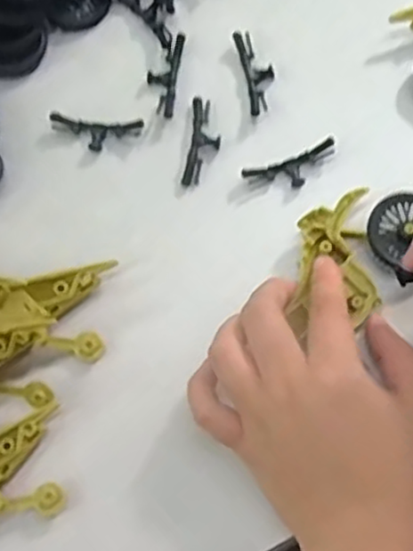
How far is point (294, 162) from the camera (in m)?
0.341
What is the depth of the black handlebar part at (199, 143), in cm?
34.8
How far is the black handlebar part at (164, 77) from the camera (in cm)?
35.8
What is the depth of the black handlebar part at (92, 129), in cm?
35.2
